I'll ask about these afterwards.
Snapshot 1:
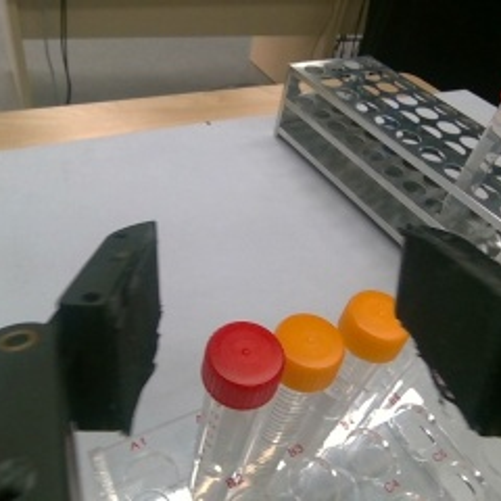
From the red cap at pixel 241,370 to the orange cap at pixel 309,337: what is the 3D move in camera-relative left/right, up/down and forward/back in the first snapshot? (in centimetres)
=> Right by 2.0 centimeters, then up by 0.5 centimeters, then forward by 1.7 centimeters.
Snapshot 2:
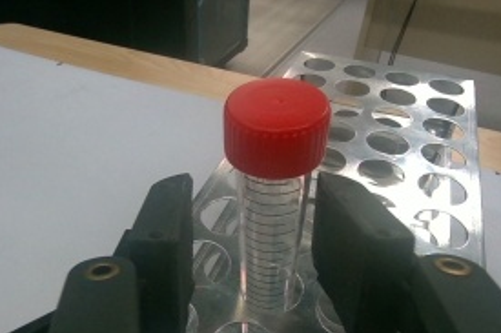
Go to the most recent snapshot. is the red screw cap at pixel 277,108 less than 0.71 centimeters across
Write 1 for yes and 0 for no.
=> 0
